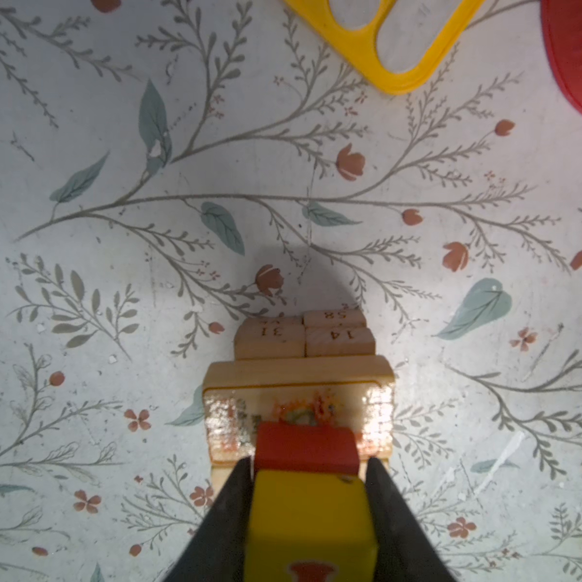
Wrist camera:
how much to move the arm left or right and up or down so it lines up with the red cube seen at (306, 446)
right by 0.1 centimetres, up by 0.7 centimetres

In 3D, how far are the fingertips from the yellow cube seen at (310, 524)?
1.9 centimetres

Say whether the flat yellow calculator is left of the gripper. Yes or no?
no

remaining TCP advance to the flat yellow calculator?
6.7 centimetres

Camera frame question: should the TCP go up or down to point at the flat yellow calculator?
up

